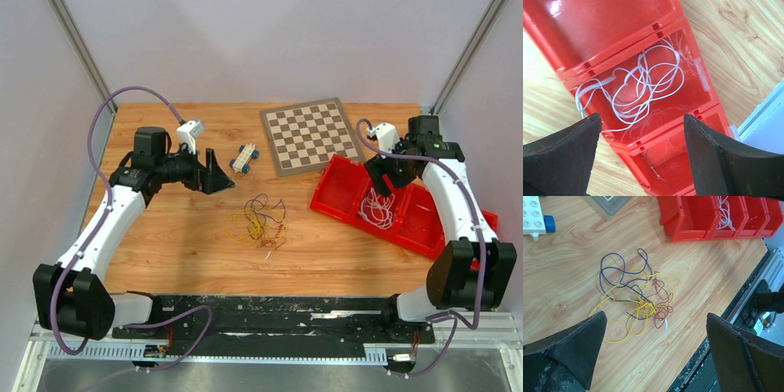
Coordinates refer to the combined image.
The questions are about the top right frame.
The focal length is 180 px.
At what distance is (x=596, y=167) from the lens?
0.337 meters

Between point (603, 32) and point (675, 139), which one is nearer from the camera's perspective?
point (603, 32)

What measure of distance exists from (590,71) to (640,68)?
0.098 m

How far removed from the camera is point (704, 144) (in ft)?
0.307

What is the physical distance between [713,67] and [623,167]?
0.255 m

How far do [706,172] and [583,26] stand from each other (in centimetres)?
24.8

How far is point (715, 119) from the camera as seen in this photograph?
0.247 metres

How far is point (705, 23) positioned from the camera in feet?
0.902

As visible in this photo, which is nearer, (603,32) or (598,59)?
(598,59)

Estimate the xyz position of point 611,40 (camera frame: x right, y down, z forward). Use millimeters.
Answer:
(-64, -87, 260)

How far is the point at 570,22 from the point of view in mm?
245

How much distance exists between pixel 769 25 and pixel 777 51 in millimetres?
50

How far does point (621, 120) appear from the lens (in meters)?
0.295

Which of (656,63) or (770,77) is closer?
(656,63)

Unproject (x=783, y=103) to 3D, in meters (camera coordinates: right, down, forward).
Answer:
(0.289, 0.012, 0.394)

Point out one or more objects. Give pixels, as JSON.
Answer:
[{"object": "white cable", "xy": [641, 116]}]

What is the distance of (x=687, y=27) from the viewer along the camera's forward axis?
19.6 cm

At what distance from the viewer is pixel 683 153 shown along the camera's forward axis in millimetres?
346
